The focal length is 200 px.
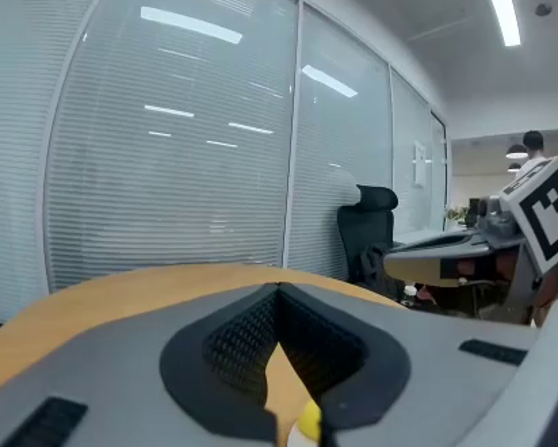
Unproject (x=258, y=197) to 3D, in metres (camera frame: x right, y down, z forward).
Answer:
(-0.102, -0.126, 0.973)

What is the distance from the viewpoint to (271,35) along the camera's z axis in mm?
840

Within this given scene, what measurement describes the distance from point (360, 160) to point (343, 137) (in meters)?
0.239

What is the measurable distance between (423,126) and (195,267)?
9.014 ft

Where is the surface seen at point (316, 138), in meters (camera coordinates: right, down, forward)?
(0.221, -0.489, 1.107)

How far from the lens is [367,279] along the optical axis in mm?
1083

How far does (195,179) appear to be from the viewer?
2.641 ft

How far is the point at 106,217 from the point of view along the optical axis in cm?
64.4

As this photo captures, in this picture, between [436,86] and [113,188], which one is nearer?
[113,188]

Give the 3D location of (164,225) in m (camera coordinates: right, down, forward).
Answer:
(-0.464, 0.020, 0.771)

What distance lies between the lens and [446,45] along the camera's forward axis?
181.7 cm

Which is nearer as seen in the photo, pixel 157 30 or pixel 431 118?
pixel 157 30

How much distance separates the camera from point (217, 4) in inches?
25.60

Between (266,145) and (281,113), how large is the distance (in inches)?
8.12

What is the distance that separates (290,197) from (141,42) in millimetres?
1025

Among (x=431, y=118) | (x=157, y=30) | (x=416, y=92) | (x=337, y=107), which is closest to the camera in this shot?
(x=157, y=30)

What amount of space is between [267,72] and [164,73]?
1.706 ft

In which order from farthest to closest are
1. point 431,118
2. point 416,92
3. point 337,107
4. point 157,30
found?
point 431,118 > point 416,92 > point 337,107 > point 157,30

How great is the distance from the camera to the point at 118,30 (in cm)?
47.5

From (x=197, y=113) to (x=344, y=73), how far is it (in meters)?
1.103

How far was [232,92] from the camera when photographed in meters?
0.809

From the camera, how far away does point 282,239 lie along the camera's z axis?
1084 mm

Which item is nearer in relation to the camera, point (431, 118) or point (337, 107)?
point (337, 107)
